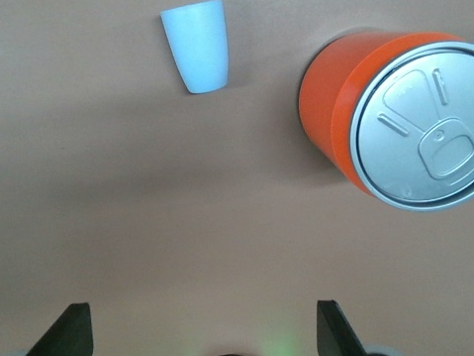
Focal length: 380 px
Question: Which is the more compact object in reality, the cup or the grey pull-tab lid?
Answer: cup

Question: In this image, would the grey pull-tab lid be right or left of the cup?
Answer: right

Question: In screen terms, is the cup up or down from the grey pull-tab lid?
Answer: up

